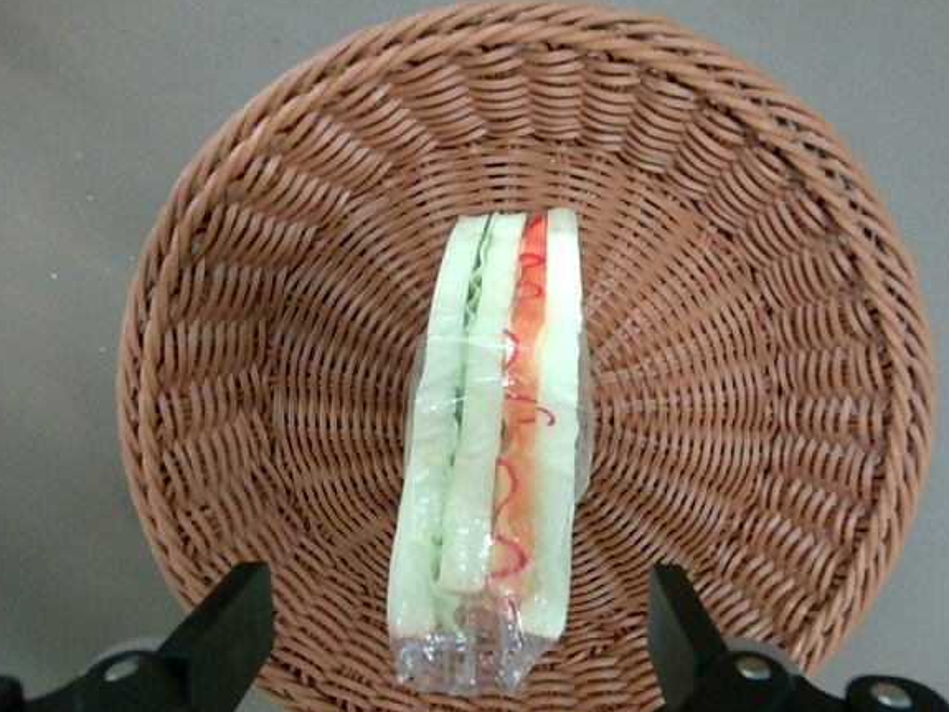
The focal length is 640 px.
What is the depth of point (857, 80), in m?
0.26
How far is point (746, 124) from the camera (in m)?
0.21
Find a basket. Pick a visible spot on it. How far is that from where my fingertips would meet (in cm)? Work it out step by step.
Where the fingertips would meet: pixel (465, 574), depth ≈ 16.3 cm
Basket: pixel (756, 327), depth ≈ 26.0 cm
Forward = object depth − fingertip depth = 26.0 − 16.3 = 9.7 cm
Right of the fingertips ≈ 11.1 cm
Down from the fingertips ≈ -6.9 cm
Straight-line distance = √(forward² + right² + down²) = √(9.7² + 11.1² + (-6.9)²) = 16.3 cm
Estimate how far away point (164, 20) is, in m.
0.26
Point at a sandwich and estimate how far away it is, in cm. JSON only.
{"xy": [492, 443], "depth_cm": 18.4}
